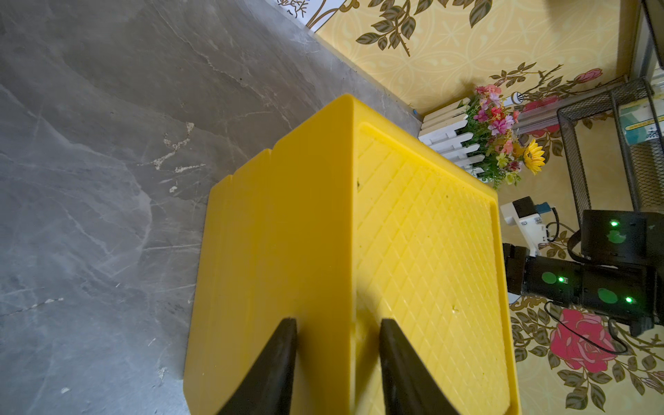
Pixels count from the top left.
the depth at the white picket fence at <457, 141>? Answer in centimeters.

55.8 centimeters.

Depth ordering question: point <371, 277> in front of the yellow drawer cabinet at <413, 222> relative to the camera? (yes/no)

Yes.

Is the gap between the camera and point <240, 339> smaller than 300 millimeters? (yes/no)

Yes.

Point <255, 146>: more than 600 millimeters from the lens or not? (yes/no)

No.

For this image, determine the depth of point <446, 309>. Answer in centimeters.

12.6 centimeters.

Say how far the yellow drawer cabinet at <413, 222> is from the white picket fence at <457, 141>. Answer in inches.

20.9 inches.

